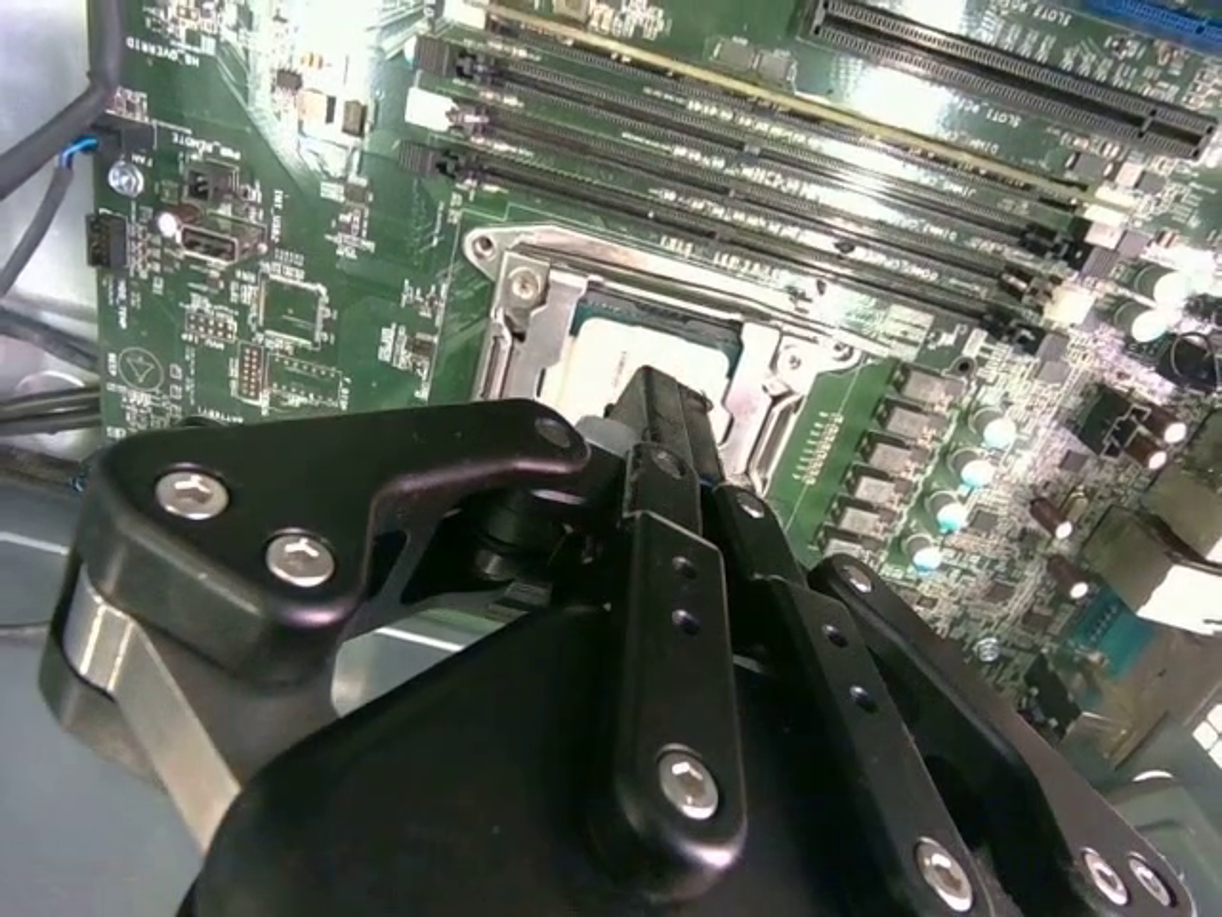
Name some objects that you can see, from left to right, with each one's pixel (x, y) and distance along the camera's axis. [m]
black cable: [58, 132], 0.154 m
black cable: [63, 421], 0.225 m
black cable: [77, 352], 0.219 m
black cable: [88, 396], 0.224 m
green motherboard: [940, 283], 0.186 m

